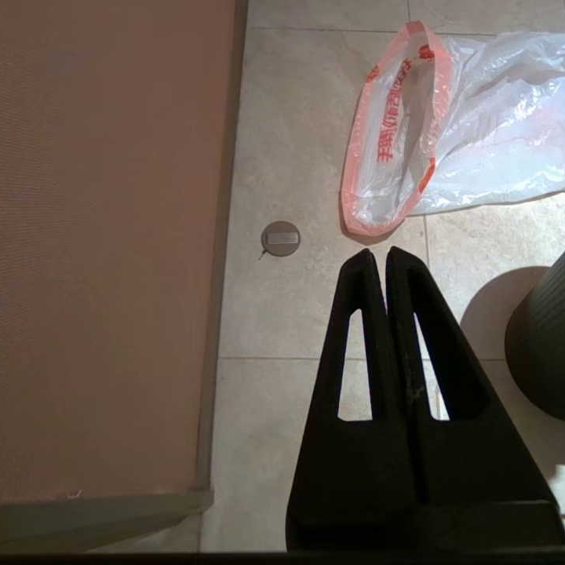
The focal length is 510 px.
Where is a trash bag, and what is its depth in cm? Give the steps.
Location: (482, 126)
Edge pixels: (466, 38), (484, 203)
Apparent size = √((484 - 466)² + (203 - 38)²) = 166 px
Real size ≈ 26.9 cm
Distance = focal length × real size / apparent size = 510 × 26.9 / 166 = 82.6 cm
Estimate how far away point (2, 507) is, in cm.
27.5
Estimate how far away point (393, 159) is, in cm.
83.2
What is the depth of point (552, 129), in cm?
83.4
